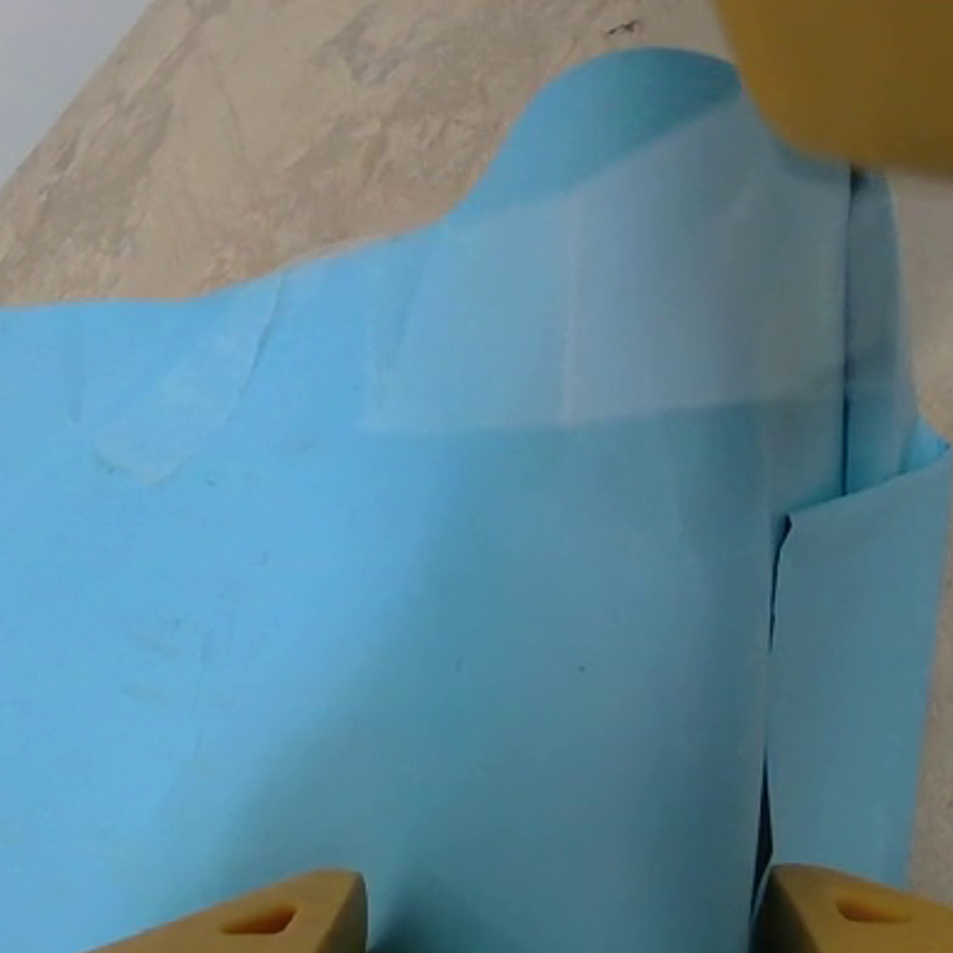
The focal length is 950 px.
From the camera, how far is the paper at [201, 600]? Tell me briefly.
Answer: The paper lies at roughly 0.13 meters from the camera.
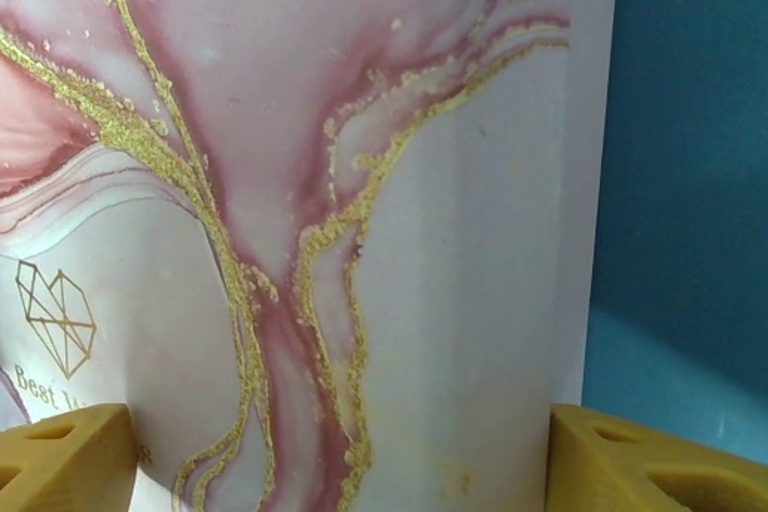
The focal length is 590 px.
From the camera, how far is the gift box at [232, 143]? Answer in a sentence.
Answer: The gift box lies at roughly 0.06 meters from the camera.
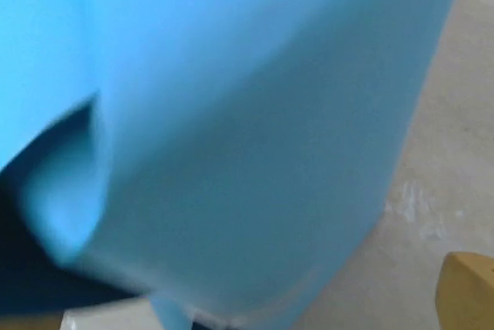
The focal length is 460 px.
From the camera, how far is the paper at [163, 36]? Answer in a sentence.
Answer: The paper at [163, 36] lies at roughly 0.04 meters from the camera.
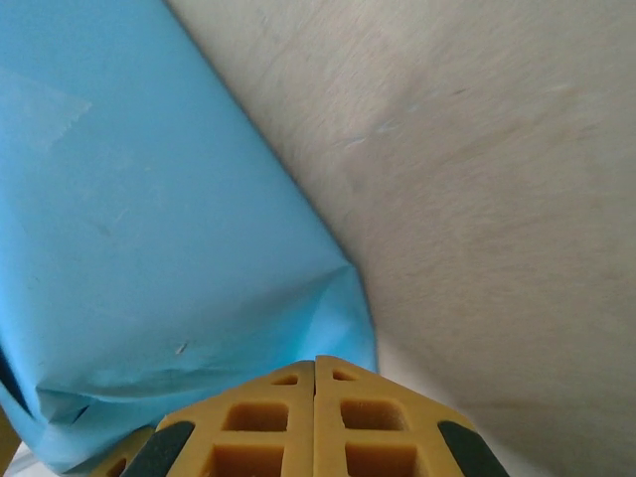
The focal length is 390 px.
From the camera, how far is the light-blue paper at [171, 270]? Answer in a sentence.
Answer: The light-blue paper lies at roughly 0.08 meters from the camera.
